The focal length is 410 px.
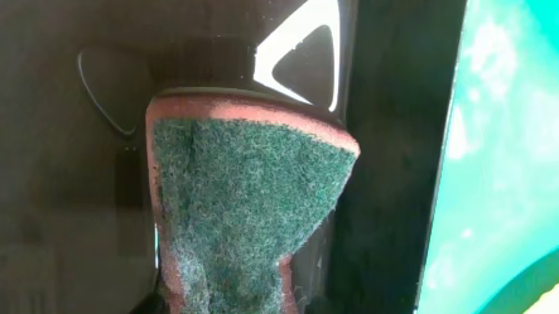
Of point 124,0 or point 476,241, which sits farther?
point 476,241

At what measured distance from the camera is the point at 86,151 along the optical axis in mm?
113

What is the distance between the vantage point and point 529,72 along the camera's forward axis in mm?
131

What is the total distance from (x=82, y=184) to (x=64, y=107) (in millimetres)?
23

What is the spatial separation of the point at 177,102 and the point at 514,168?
10.8 cm

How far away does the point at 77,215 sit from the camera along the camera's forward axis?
11.6 cm

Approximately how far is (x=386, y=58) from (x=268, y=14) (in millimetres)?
35

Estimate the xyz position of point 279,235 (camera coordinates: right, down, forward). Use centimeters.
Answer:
(0.0, 1.9, 9.7)

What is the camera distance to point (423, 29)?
0.094 meters

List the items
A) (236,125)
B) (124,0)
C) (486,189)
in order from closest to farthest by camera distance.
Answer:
(236,125)
(124,0)
(486,189)

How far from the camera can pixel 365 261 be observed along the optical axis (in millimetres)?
112

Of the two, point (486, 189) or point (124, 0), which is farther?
point (486, 189)

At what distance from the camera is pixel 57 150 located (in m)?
0.112

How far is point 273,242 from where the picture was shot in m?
0.098

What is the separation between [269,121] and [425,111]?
1.33 inches

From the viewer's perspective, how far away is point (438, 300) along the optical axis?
141 mm

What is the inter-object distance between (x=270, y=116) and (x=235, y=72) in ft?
0.108

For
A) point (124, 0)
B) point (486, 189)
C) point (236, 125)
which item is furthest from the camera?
point (486, 189)

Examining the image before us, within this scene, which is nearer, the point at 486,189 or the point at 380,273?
the point at 380,273

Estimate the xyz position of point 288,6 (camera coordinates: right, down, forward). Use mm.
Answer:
(2, -42, 116)

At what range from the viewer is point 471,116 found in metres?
0.131

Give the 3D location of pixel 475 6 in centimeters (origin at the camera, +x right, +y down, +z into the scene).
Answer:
(5.5, -4.3, 12.4)

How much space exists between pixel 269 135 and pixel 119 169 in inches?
2.06
